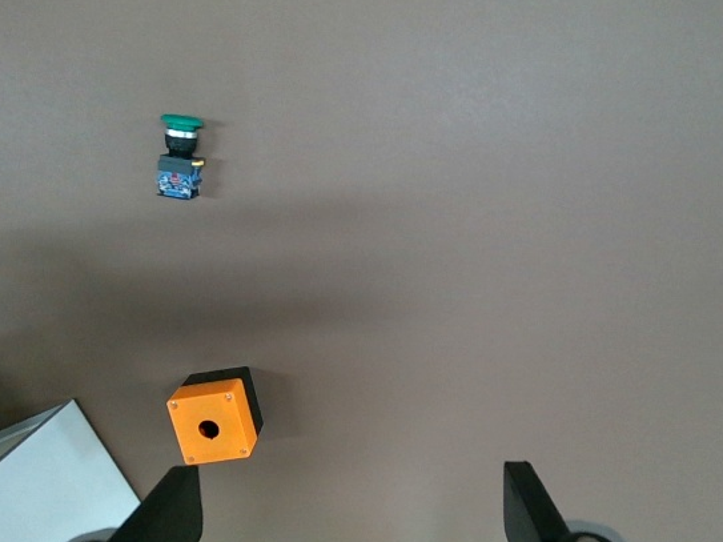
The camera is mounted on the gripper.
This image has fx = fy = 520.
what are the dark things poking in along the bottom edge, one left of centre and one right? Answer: gripper fingers
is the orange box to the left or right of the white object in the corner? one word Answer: right
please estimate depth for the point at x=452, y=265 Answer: Approximately 0.55 meters.
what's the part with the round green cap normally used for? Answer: pressing to switch a circuit
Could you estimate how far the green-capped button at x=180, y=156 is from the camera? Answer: Approximately 0.51 meters.
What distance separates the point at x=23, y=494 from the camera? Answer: Approximately 0.49 meters.
